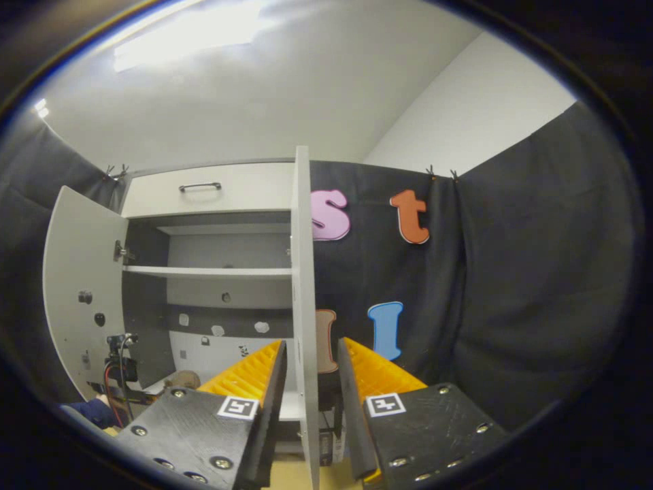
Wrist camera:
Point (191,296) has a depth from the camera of 66.8 centimeters.
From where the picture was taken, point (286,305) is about 72.3 centimeters away.
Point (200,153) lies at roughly 211.7 centimeters from the camera.
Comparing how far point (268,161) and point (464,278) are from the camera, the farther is point (464,278).
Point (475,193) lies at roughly 90.0 centimeters from the camera.
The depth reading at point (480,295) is 76.8 centimeters.
